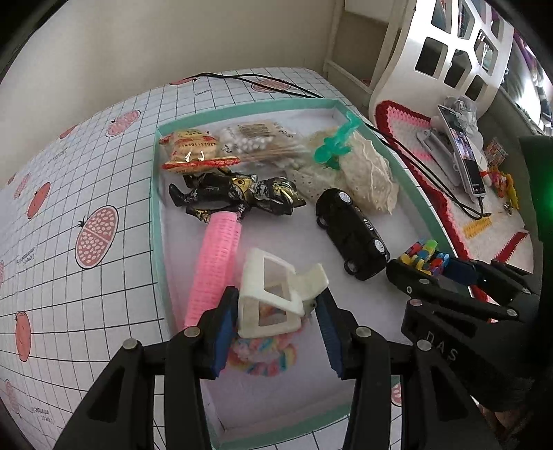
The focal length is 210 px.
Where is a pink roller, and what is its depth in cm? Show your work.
Pixel: (214, 266)
Edges: (195, 266), (234, 276)
Size in pixels = √((234 − 195)² + (276 − 266)²) = 40 px
Real size ≈ 2.6 cm
Depth = focal length × real size ÷ size in pixels = 210 × 2.6 ÷ 40 = 13.7 cm
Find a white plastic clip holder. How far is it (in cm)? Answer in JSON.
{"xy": [272, 297], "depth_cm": 9.7}
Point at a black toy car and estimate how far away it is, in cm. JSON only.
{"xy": [351, 233], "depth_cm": 14.8}
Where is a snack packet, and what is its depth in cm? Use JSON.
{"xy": [192, 150], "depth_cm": 13.7}
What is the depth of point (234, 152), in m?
0.163
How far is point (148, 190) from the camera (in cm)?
18.5
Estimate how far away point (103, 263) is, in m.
0.148
